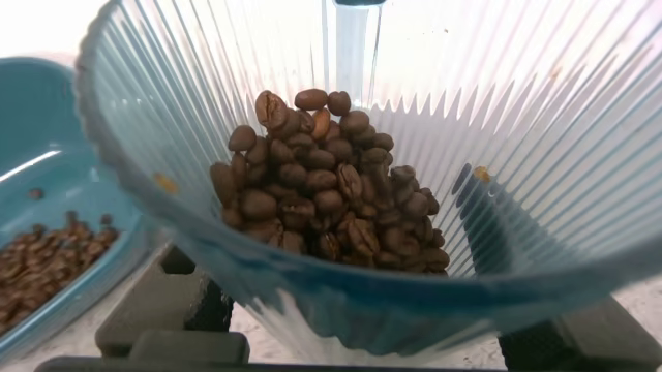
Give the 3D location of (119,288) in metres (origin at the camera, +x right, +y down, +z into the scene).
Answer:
(-0.160, 0.076, 0.255)

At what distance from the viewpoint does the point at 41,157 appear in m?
0.295

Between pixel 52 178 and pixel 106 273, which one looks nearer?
pixel 106 273

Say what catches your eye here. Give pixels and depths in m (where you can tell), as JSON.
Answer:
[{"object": "cup", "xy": [362, 289]}, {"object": "teal bowl", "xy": [41, 134], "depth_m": 0.281}]

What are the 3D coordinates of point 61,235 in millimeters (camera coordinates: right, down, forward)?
(-218, 37, 272)

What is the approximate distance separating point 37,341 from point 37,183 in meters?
0.151

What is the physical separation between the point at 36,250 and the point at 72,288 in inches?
5.08

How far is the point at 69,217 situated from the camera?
0.279 meters

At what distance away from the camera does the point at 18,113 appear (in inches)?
10.31

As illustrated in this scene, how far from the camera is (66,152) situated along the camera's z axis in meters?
0.299

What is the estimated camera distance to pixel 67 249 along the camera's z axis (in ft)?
0.874

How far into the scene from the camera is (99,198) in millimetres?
291

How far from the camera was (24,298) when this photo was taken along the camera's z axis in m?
0.245

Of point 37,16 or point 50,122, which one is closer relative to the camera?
point 50,122

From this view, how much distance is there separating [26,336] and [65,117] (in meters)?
0.178

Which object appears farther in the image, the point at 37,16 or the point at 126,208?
the point at 37,16

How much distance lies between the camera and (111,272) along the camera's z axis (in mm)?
204

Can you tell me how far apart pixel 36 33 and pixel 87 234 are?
0.958 feet
